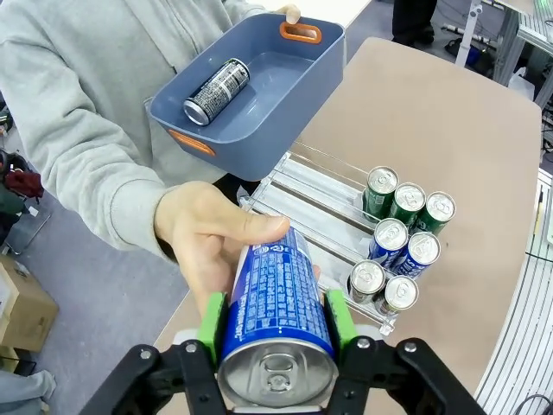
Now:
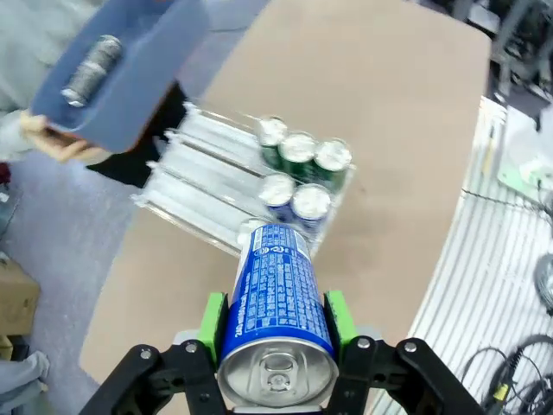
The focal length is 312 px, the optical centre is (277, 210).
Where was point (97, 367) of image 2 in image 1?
hidden
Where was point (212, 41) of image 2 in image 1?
hidden
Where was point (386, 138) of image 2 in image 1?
[465, 198]
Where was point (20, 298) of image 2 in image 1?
[36, 315]
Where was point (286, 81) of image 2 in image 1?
[375, 136]
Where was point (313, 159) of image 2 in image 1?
[423, 209]
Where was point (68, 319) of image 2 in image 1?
[85, 347]
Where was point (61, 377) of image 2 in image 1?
[67, 403]
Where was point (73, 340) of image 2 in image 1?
[87, 368]
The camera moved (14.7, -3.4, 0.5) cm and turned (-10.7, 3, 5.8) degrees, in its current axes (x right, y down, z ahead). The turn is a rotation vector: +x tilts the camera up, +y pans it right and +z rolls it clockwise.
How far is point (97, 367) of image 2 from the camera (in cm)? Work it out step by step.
Same point in image 1: hidden, so can't triangulate
Estimated depth: about 55.9 cm
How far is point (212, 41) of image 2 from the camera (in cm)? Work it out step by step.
Same point in image 1: hidden, so can't triangulate
Estimated depth: about 187.1 cm
